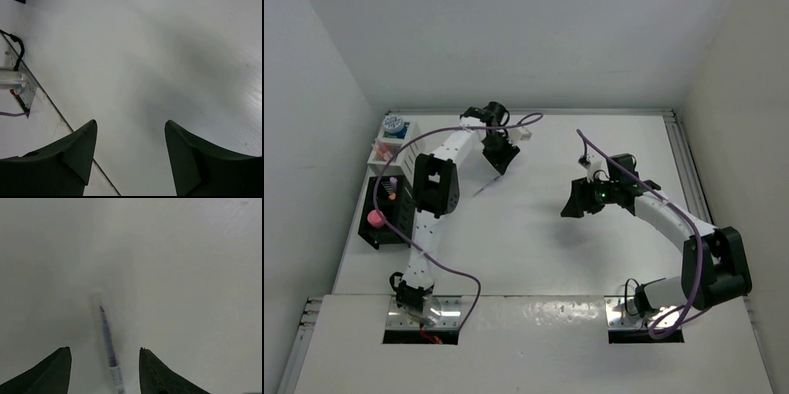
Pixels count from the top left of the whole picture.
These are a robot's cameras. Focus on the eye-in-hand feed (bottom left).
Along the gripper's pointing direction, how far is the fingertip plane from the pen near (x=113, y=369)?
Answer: 1.8 centimetres.
